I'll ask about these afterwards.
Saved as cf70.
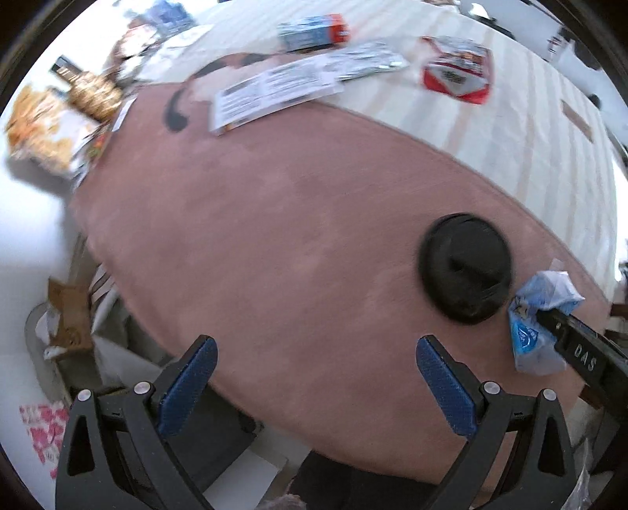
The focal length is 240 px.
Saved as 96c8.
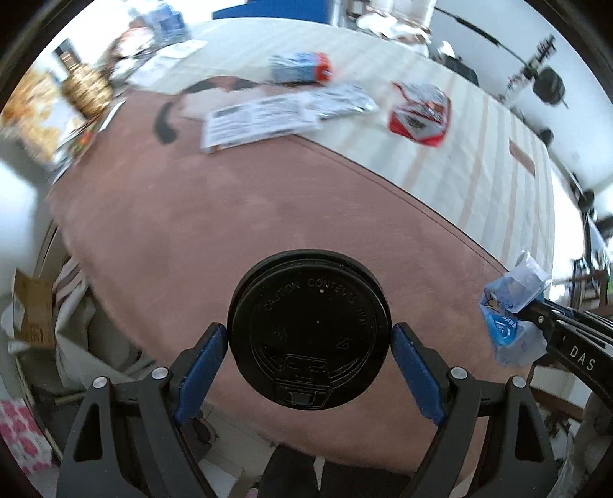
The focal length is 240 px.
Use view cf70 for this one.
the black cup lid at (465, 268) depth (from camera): 16.2cm
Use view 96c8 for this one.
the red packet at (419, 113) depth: 26.9cm
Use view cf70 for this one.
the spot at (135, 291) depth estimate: 23.0cm
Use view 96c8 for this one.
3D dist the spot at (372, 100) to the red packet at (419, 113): 7.2cm
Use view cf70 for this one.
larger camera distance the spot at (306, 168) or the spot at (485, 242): the spot at (306, 168)
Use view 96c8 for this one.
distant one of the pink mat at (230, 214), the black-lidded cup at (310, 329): the pink mat
